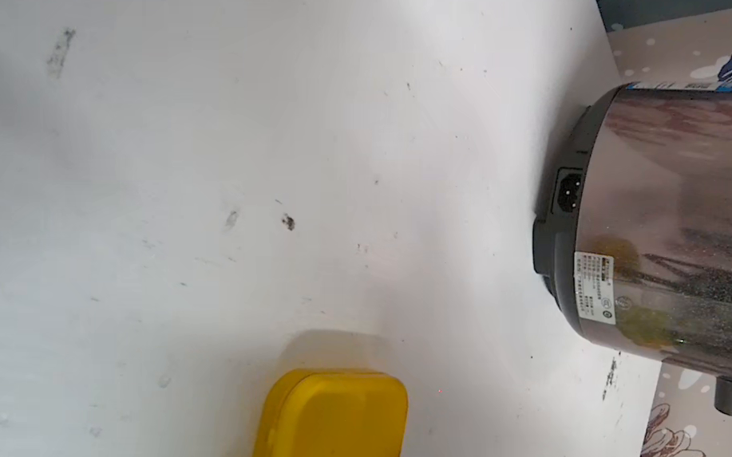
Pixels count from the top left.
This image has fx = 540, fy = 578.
the point at column 400, row 354 range from camera: 10.5 inches
depth excess of the point at column 566, row 132 over the point at column 377, row 305: 5.4 inches
line length the point at column 400, row 354 to the point at column 566, row 132: 8.5 inches
nearer of the point at column 457, row 38 and the point at column 342, row 439: the point at column 342, row 439
the point at column 171, row 183 depth: 6.8 inches
